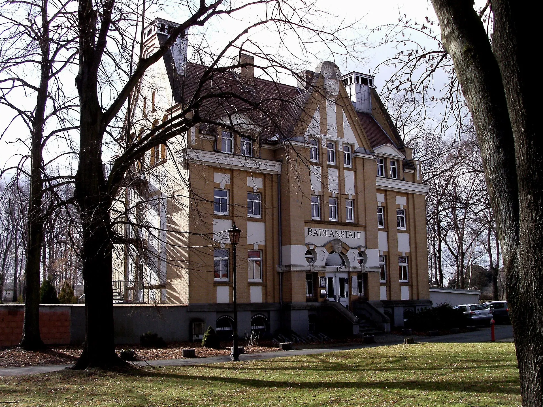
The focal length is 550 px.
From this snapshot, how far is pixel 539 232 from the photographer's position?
5.42 metres

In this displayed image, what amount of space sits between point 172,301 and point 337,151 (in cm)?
1376

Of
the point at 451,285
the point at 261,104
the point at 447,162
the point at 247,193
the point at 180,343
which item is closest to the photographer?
the point at 261,104

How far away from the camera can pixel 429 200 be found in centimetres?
5102

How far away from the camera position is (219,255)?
29473 millimetres

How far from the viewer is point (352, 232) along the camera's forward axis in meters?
34.3

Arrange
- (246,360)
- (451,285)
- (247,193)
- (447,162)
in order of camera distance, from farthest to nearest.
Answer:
(451,285) → (447,162) → (247,193) → (246,360)

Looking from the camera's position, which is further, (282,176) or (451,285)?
(451,285)

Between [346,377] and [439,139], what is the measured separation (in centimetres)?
645

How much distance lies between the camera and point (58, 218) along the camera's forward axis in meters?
15.4

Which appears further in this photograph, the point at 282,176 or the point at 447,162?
the point at 447,162

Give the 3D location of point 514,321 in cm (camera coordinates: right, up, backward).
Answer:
(253, -123, -567)

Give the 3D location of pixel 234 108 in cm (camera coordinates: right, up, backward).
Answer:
(-102, 261, -1501)

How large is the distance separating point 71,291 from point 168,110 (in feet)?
45.0

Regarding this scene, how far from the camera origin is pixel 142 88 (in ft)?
78.7

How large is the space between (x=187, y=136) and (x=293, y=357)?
382 inches

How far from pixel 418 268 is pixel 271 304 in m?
13.0

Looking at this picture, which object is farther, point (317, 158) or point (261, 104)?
point (317, 158)

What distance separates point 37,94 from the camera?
21.6m

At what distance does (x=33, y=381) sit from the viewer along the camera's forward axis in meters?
13.0

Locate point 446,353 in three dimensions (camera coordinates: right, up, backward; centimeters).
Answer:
(549, -471, -1718)

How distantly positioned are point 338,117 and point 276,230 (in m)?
8.86

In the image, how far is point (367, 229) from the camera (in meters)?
35.1
